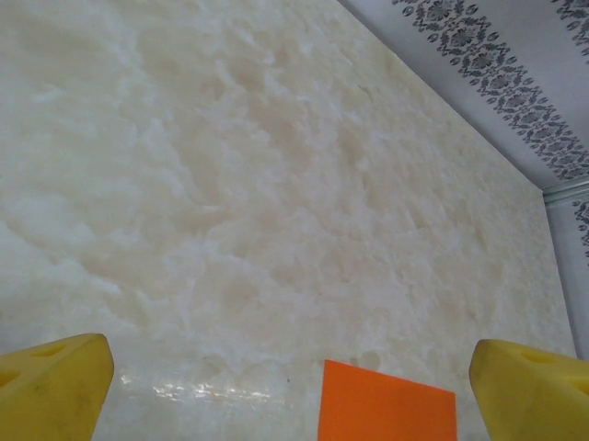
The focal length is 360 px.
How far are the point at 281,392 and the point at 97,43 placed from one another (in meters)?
0.269

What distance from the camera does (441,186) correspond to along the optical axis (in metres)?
0.496

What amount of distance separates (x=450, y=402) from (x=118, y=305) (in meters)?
0.348

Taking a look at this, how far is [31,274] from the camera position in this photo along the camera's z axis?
183 millimetres

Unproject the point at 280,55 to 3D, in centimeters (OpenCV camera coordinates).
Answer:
(-0.8, -16.5, 35.4)

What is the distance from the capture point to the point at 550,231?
80.6 cm

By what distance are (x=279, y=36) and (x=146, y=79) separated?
164 millimetres

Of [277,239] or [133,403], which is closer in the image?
[133,403]

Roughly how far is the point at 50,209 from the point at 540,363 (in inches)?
8.76

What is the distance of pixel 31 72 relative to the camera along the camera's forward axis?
208 mm

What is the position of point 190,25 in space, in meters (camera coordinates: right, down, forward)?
(-0.080, -0.162, 0.292)

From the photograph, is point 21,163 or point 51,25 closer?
point 21,163

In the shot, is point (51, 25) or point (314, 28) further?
point (314, 28)

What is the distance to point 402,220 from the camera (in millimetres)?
412

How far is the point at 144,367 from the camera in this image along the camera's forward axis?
0.670 ft

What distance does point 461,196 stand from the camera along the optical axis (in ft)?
1.738

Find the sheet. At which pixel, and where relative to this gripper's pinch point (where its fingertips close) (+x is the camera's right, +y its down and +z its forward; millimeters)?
[386, 408], offset (85, 128, 222)

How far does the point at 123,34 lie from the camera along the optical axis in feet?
0.827
